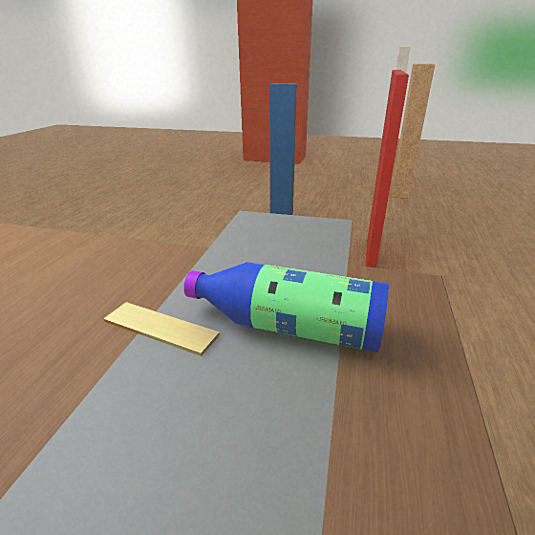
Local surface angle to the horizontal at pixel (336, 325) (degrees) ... 79
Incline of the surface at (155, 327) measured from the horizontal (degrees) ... 0
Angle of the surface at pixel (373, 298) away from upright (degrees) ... 64
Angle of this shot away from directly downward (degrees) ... 60
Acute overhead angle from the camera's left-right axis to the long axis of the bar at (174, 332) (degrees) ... 25
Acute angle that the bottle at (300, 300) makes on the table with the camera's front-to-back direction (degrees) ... 72
